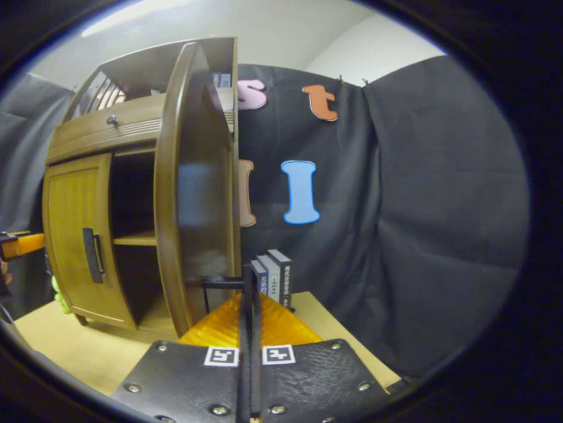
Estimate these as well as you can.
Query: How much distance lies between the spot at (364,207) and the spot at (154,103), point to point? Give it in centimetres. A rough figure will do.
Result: ~95cm.
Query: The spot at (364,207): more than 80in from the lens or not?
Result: No.
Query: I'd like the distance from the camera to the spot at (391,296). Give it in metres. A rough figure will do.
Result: ~0.77m.
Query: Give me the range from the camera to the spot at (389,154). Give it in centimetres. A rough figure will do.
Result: ~83cm.
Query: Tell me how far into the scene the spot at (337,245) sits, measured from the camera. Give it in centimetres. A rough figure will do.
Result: ~86cm.
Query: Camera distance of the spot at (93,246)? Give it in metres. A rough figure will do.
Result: ~0.24m.
